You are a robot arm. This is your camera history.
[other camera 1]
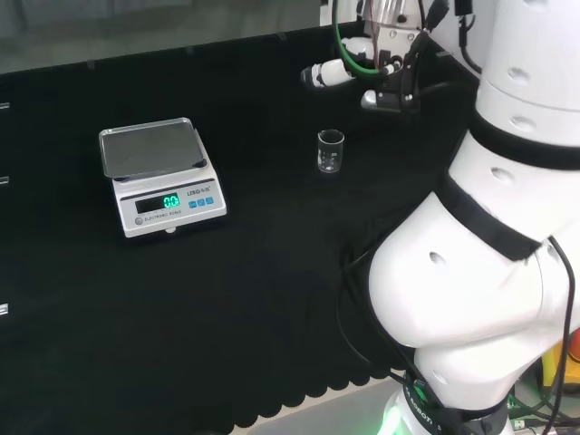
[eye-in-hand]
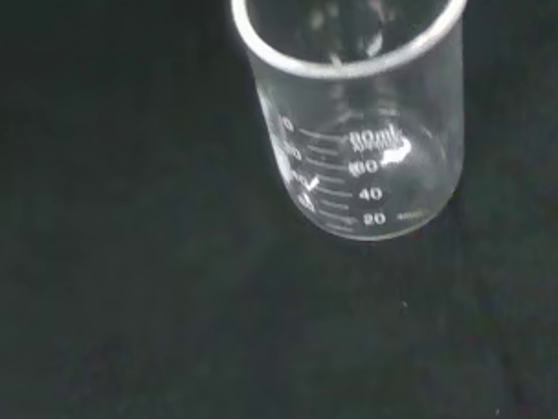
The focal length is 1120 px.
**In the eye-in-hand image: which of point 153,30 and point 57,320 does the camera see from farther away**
Point 153,30.

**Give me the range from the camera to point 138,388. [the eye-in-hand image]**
Maybe 29.9 centimetres.

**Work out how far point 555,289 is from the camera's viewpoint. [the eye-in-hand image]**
Looks like 29.7 centimetres.

